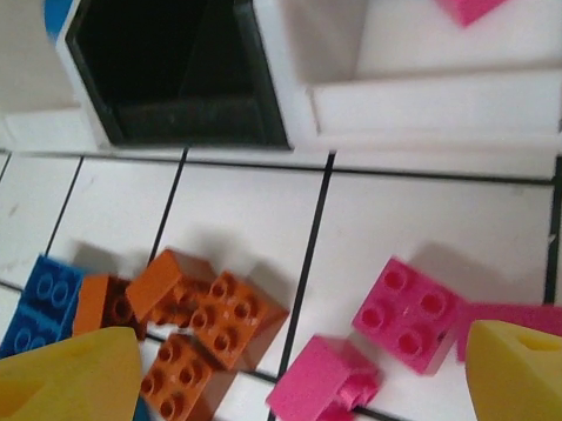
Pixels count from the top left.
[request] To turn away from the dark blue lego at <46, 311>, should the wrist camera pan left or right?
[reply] right
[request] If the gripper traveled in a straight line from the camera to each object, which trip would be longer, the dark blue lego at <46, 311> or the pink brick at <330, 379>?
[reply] the dark blue lego
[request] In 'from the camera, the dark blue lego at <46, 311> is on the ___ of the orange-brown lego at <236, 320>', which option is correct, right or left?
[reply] left
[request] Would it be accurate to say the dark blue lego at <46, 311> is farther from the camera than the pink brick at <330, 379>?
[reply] yes
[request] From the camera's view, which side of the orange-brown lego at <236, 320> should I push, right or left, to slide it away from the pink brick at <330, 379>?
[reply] right
